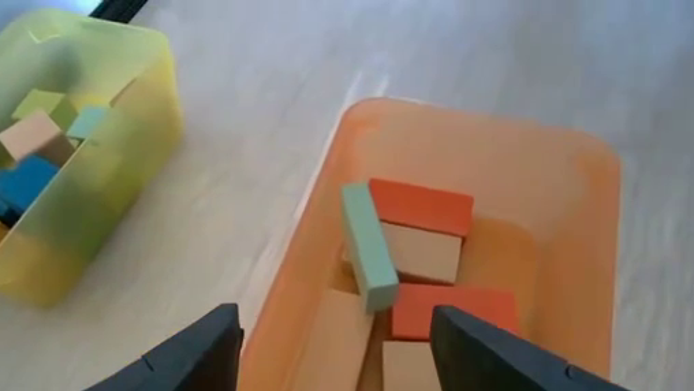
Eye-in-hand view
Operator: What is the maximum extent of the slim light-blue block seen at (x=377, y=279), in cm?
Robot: 6.4 cm end to end.
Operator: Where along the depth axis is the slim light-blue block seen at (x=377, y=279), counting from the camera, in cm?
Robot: I'd say 20.1 cm.
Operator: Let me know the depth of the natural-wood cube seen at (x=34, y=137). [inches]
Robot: The natural-wood cube seen at (x=34, y=137) sits about 9.9 in away.
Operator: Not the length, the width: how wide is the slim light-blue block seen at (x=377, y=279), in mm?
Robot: 18 mm
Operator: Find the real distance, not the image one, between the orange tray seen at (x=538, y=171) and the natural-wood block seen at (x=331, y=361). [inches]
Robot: Estimated: 5.6 in.
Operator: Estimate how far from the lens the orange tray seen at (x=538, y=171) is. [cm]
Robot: Around 22.4 cm.
